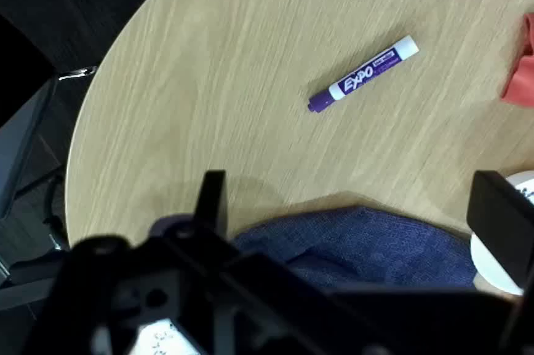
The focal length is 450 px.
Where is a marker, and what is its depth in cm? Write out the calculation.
Location: (404, 49)
Endpoints: (308, 108), (415, 42)
Size in the image = √((415 - 308)² + (108 - 42)²) = 126 px
Actual size ≈ 12.1 cm
Depth = focal length · actual size / size in the image = 450 · 12.1 / 126 = 43.2 cm
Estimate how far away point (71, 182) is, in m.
0.551
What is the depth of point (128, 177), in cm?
54.0
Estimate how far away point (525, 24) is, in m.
0.419
